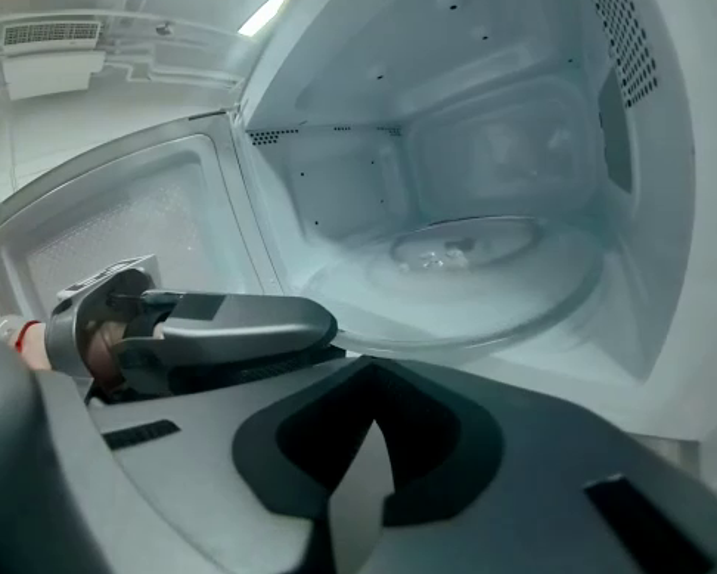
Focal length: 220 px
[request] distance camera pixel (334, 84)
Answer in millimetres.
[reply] 163
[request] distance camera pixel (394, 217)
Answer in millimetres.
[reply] 366
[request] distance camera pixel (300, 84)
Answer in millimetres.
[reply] 132
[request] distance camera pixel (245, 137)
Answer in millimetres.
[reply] 188
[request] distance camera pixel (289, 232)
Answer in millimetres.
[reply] 245
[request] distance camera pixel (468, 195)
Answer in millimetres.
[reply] 301
